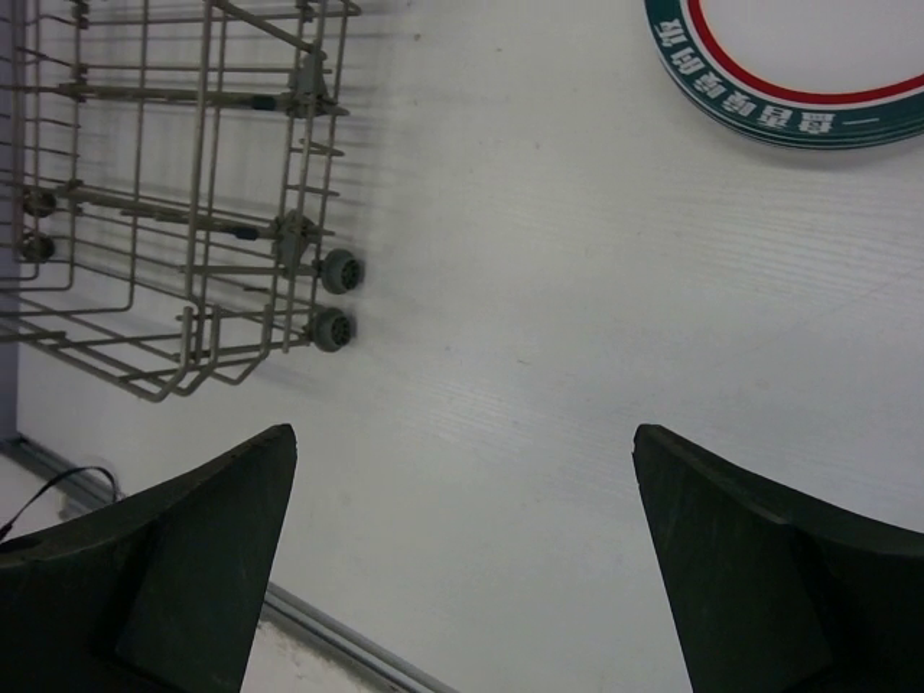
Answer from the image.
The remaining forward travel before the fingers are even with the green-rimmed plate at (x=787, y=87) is 22.0 centimeters.
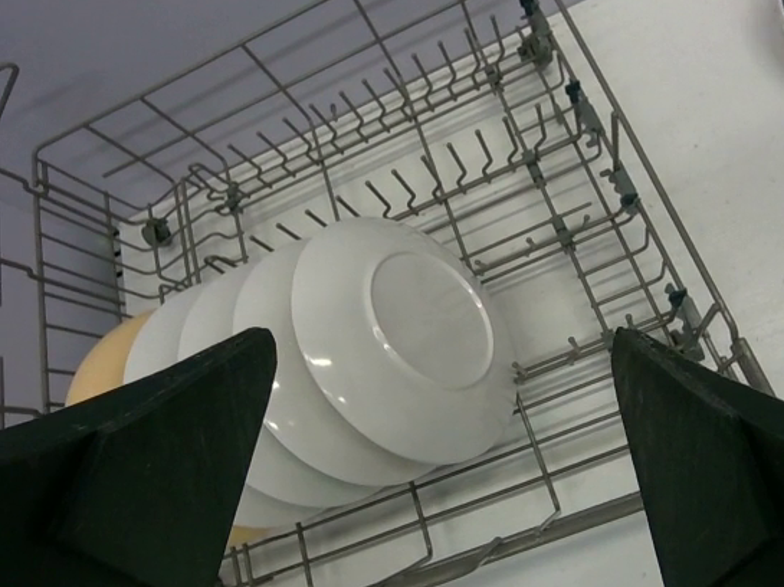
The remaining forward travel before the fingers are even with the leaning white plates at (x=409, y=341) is 11.4 centimeters.
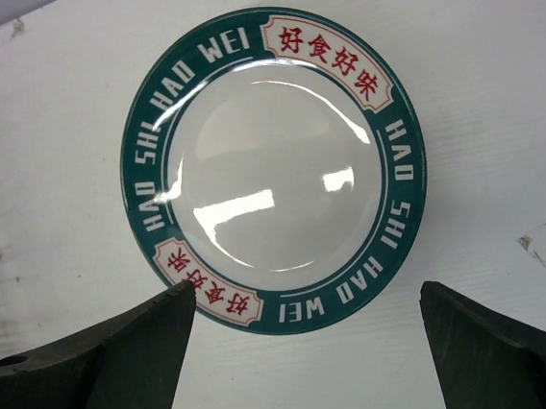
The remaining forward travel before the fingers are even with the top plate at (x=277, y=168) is 12.6 centimeters.
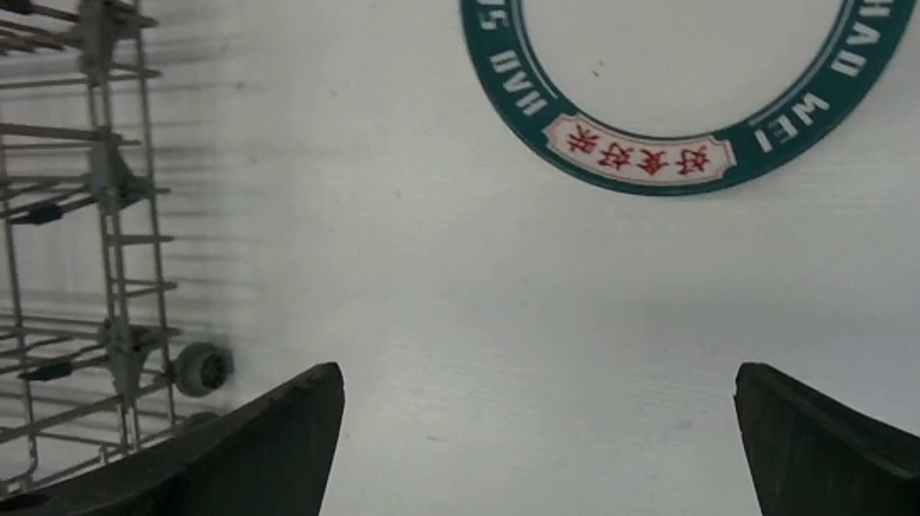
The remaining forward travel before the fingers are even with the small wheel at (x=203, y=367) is 15.7 centimeters.
